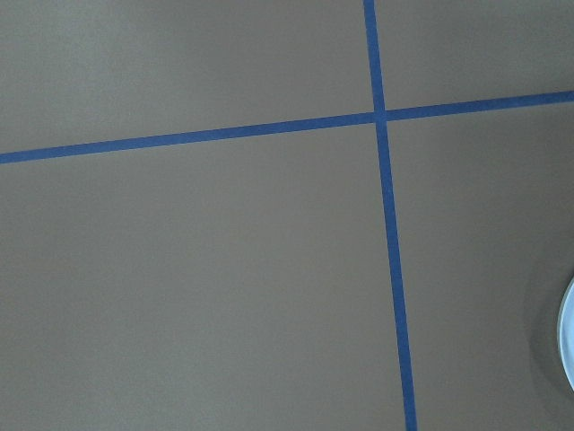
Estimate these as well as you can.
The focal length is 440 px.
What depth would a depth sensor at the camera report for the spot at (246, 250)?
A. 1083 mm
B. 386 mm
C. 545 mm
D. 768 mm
B
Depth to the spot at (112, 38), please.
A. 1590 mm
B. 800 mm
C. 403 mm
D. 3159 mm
C
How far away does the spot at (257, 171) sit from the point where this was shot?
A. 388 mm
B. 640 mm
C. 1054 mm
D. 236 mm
A
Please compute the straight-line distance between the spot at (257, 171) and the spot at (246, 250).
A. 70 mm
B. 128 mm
A
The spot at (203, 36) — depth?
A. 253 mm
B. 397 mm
B
